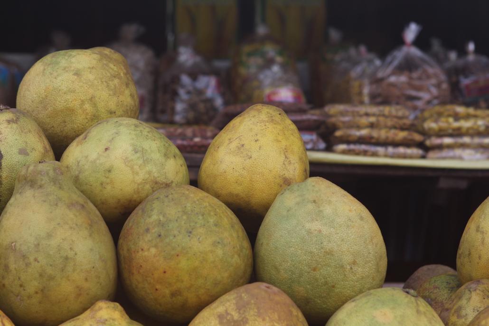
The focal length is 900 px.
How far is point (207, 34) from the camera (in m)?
2.300
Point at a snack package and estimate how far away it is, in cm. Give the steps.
Position in the image: (138, 66)
Endpoints: (127, 24), (152, 119)
Span in the image = sqrt((152 - 127)^2 + (119 - 24)^2) = 98 px
True span ≈ 23.6 cm
Distance from the camera = focal length * true span / span in the image = 900 * 23.6 / 98 = 216.7 cm
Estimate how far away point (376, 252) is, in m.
1.071
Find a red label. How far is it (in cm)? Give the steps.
Position in the image: (285, 95)
Endpoints: (264, 95), (304, 96)
Span in the image = sqrt((304 - 264)^2 + (96 - 95)^2) = 40 px
True span ≈ 8.7 cm
Distance from the camera = focal length * true span / span in the image = 900 * 8.7 / 40 = 195.7 cm
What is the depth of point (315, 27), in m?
2.313
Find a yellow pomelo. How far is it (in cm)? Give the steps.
Position in the image: (254, 163)
Endpoints: (227, 206), (284, 112)
Span in the image = sqrt((284 - 227)^2 + (206 - 112)^2) = 110 px
True span ≈ 13.8 cm
Distance from the camera = focal length * true span / span in the image = 900 * 13.8 / 110 = 112.9 cm
